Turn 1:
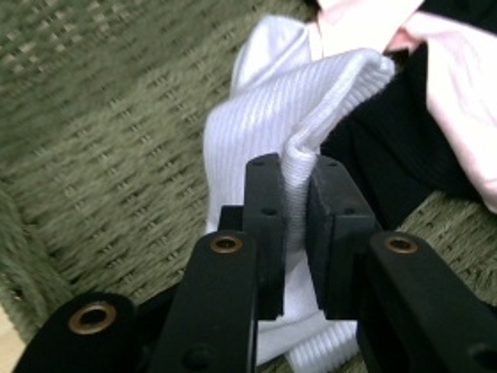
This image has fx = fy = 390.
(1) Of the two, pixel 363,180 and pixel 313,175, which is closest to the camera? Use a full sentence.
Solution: Between pixel 313,175 and pixel 363,180, the nearer to the camera turns out to be pixel 313,175.
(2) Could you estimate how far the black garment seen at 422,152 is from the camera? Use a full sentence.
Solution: Relative to the camera, the black garment seen at 422,152 sits at a depth of 21.3 centimeters.
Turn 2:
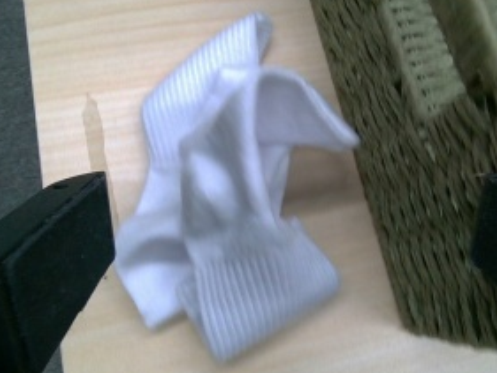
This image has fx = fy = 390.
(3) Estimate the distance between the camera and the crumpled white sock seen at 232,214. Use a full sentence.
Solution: From the viewpoint of this photo, the crumpled white sock seen at 232,214 is 17.2 centimeters away.
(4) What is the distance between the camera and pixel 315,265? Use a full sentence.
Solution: The picture puts pixel 315,265 at a depth of 19.2 centimeters.
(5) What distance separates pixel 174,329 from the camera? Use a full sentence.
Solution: Pixel 174,329 is at a depth of 19.6 centimeters.
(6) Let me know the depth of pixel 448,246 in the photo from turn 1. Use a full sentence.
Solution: The camera's distance to pixel 448,246 in the photo from turn 1 comes out to 21.9 centimeters.
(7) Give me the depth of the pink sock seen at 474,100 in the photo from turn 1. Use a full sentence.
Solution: From the lens, the pink sock seen at 474,100 in the photo from turn 1 is about 20.5 centimeters away.
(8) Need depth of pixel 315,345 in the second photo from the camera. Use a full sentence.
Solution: The camera is separated from pixel 315,345 in the second photo by 19.7 centimeters.
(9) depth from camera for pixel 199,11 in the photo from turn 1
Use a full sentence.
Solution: The camera's distance to pixel 199,11 in the photo from turn 1 comes out to 24.3 centimeters.
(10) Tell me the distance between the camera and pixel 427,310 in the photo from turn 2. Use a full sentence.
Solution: Seen from the camera, pixel 427,310 in the photo from turn 2 lies at a depth of 17.5 centimeters.
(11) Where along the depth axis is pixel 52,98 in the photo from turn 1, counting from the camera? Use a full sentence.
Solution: The depth of pixel 52,98 in the photo from turn 1 is 23.0 centimeters.
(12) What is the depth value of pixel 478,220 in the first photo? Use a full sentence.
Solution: Pixel 478,220 in the first photo is at a depth of 22.2 centimeters.
